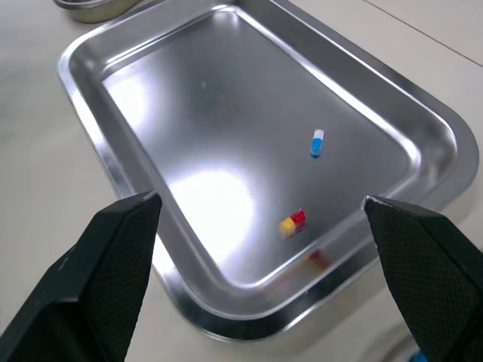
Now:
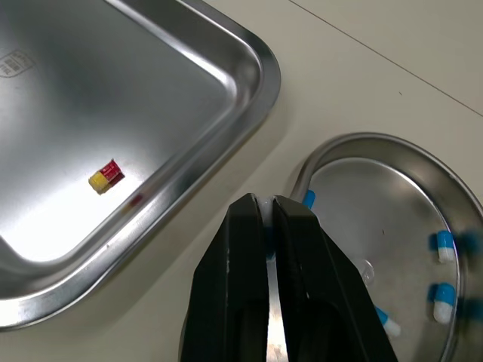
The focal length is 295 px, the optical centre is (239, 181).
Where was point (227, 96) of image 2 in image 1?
[410, 164]
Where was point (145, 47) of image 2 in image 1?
[332, 107]
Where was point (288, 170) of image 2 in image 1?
hidden
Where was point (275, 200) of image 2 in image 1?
on the gripper
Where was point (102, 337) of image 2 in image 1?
out of view
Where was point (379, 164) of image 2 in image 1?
out of view
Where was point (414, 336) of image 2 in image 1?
out of view
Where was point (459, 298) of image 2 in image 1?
out of view
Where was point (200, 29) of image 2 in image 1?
[391, 98]
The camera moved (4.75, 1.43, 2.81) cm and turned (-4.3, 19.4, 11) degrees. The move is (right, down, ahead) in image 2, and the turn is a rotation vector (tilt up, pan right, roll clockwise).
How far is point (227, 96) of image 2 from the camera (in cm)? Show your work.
In image 1: (410, 164)
Lens distortion: small
Without the rotation = (410, 164) rotated by (4.3, -19.4, -11) degrees = (289, 125)
Disparity in x = 289 − 227 = 62 px
Pixels from centre = 289 − 239 = 50 px
Depth = (focal length × move right − pixels from centre × move ahead) / disparity = (295 × 4.75 − 50 × 2.81) / 62 = (1401.25 − 140.5) / 62 = 1260.75 / 62 = 20.3 cm
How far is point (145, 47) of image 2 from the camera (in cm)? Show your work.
In image 1: (332, 107)
Lens distortion: small
Without the rotation = (332, 107) rotated by (4.3, -19.4, -11) degrees = (213, 80)
Disparity in x = 213 − 145 = 68 px
Pixels from centre = 213 − 239 = -26 px
Depth = (focal length × move right − pixels from centre × move ahead) / disparity = (295 × 4.75 − (-26) × 2.81) / 68 = (1401.25 − (-73.06)) / 68 = 1474.31 / 68 = 21.7 cm
